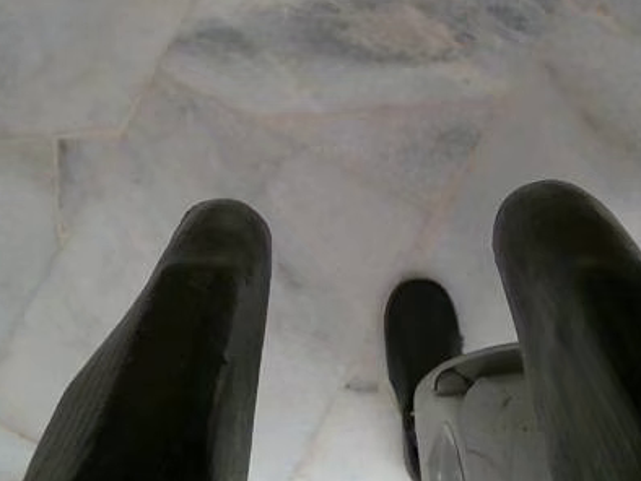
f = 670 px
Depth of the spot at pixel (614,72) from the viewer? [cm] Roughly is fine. 63
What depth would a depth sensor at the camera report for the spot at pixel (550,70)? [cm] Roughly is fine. 63
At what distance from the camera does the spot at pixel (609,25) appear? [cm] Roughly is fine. 63
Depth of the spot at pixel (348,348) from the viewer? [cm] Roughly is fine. 65
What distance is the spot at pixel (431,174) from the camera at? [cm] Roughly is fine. 64
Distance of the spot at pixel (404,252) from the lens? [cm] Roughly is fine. 64
